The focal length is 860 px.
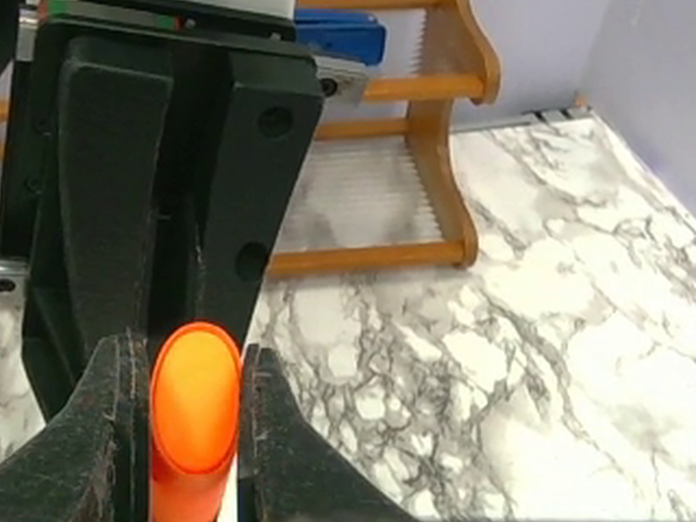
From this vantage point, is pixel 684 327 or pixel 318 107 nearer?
pixel 318 107

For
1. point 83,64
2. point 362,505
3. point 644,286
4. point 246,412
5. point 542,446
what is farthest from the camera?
point 644,286

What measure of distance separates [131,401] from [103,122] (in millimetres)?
65

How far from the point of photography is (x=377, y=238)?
0.698 meters

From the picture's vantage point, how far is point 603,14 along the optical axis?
907mm

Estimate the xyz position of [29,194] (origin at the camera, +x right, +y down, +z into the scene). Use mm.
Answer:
(-74, -15, 191)

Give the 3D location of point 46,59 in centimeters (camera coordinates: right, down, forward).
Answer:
(-5.8, -3.9, 15.7)

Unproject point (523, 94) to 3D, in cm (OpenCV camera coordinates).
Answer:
(17.1, -16.5, 87.3)

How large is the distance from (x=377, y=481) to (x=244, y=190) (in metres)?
0.413

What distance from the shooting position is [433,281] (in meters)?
0.675

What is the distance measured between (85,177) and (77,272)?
2.0cm

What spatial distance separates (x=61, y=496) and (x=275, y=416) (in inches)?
1.29

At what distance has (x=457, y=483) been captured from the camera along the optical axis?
0.561 meters

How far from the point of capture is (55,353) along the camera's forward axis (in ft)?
0.653

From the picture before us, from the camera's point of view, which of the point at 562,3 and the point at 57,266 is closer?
the point at 57,266

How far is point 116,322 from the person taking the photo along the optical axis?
173 millimetres

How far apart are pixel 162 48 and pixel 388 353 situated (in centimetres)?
48.1

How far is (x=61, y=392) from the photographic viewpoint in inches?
7.70

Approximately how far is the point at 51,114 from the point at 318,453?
0.101m

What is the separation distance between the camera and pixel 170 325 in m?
0.180

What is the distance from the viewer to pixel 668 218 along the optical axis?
74.6 cm

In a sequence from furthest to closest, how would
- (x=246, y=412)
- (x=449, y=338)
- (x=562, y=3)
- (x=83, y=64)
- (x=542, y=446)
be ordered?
(x=562, y=3), (x=449, y=338), (x=542, y=446), (x=83, y=64), (x=246, y=412)

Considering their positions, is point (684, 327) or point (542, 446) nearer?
point (542, 446)
